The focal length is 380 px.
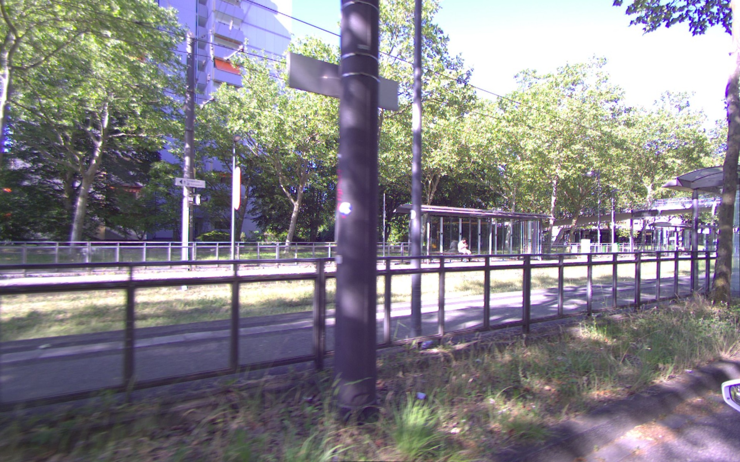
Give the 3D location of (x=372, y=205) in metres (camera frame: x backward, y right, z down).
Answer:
(-2.78, 0.00, -0.20)

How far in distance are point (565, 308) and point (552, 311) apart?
1.25 feet

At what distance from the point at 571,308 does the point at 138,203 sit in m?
35.6

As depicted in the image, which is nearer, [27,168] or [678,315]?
[678,315]

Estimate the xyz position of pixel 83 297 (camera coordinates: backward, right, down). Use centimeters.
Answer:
(-822, -627, 133)

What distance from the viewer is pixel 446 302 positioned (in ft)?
21.2

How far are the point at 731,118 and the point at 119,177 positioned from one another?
4084cm

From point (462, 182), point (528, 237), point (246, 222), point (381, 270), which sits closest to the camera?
point (381, 270)

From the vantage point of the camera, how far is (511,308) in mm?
6106

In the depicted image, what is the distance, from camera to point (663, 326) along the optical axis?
209 inches

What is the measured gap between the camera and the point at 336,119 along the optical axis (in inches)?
106

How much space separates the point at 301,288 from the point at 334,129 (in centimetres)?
756

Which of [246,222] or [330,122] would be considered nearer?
[330,122]

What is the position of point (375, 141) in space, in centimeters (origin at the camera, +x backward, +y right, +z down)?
(-284, 2, -66)

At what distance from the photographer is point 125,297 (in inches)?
329

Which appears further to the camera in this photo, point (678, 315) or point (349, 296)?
point (349, 296)

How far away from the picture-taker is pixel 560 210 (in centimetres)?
5736

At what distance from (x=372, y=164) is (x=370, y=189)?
174mm

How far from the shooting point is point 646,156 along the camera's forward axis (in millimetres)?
30218

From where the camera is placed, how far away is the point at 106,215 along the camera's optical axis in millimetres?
28941

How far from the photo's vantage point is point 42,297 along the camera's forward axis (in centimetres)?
832

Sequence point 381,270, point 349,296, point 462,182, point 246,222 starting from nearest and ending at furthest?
1. point 381,270
2. point 349,296
3. point 462,182
4. point 246,222

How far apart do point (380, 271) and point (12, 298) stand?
914cm
